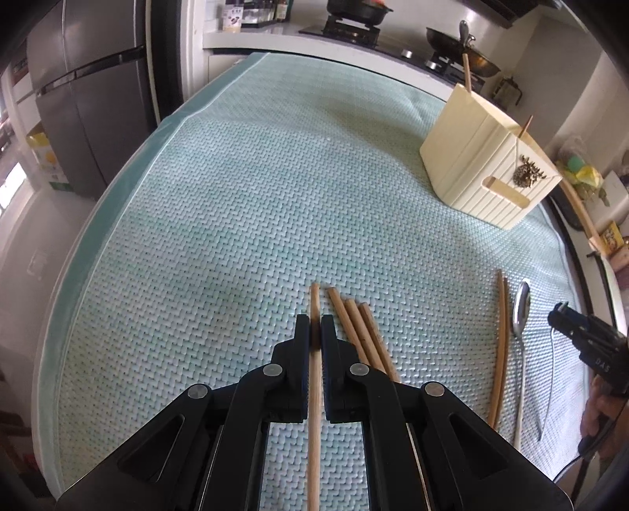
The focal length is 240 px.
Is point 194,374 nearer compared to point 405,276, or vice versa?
point 194,374

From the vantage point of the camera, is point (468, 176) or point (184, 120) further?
point (184, 120)

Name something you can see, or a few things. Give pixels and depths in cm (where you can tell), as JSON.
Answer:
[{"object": "pale green woven mat", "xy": [244, 219], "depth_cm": 19.2}, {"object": "tall grey refrigerator", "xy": [94, 98]}, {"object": "straight light wooden chopstick", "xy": [315, 393]}]

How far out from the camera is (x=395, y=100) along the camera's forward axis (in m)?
0.404

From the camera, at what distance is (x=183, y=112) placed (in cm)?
25.7

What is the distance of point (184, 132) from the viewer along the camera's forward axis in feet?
0.752

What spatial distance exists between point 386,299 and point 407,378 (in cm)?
6.4

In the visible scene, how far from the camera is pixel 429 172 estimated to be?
0.908 feet

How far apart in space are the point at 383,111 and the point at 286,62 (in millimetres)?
274

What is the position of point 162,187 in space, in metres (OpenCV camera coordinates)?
(-0.144, -0.070, 0.194)

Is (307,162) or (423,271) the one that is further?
(307,162)

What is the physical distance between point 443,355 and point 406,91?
59.2 cm

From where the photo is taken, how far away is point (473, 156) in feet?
0.650

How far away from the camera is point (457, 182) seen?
231 millimetres

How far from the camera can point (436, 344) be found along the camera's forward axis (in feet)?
0.563

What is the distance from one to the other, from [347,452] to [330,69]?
645mm

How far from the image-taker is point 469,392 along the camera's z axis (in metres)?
0.154

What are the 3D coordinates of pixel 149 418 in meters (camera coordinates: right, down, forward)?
(-0.106, 0.102, 0.105)
